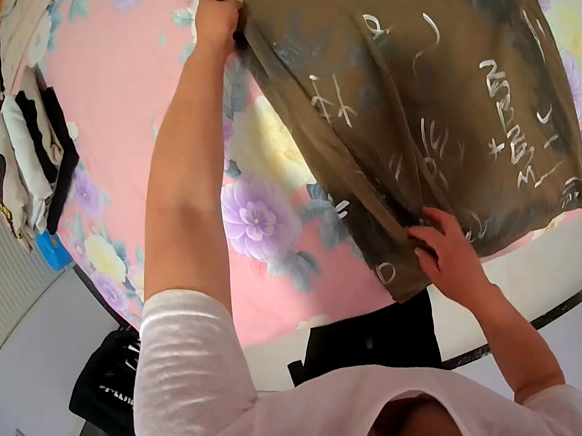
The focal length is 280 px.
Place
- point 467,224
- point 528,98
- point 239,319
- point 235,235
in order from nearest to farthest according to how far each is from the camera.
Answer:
point 528,98, point 467,224, point 235,235, point 239,319

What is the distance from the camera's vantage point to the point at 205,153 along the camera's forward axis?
0.853 feet

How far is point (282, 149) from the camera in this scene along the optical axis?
1.370ft

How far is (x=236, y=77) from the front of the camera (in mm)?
375

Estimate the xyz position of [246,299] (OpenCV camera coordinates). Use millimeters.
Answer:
(-97, 172, 568)

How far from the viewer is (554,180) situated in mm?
318

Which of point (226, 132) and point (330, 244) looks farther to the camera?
point (330, 244)

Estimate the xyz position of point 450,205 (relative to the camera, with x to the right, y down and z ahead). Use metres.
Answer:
(0.249, -0.018, 0.382)

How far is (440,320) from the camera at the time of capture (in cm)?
146.2

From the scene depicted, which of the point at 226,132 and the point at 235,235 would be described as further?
the point at 235,235

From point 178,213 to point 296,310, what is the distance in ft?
1.346

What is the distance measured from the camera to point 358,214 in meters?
0.430

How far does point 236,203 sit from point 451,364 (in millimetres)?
1518

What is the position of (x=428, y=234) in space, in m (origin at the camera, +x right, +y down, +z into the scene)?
(0.175, 0.022, 0.323)

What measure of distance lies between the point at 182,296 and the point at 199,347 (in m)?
0.040

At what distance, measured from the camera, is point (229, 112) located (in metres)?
0.406

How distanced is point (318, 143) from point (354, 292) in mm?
294

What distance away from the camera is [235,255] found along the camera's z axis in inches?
20.15

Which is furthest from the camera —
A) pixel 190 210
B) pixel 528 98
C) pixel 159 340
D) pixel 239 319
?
pixel 239 319

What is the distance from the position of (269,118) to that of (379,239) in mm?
263

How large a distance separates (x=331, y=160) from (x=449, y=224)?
7.18 inches

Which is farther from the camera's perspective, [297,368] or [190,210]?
[297,368]

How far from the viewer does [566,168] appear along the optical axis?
30.4 cm
